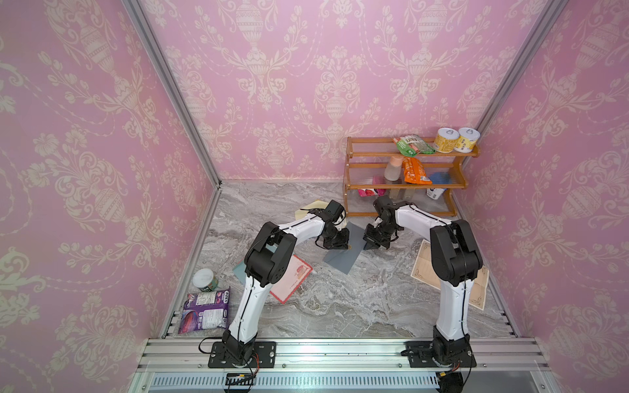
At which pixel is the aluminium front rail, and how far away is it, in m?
(529, 371), 0.727 m
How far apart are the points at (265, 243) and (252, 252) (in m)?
0.04
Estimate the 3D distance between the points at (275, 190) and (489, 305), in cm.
97.9
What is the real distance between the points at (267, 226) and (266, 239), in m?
0.03
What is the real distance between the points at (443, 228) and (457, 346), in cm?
33.7
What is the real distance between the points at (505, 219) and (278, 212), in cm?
90.5
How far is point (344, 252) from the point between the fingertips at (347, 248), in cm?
2.2
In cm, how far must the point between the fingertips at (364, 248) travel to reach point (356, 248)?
3.2
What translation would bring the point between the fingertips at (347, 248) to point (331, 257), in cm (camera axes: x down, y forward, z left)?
3.2, -2.3, 6.7
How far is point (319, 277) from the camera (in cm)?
91.6
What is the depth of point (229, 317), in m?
0.83
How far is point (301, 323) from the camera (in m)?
0.81
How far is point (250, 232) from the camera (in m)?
1.04
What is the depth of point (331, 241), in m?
0.89
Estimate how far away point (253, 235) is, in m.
1.03
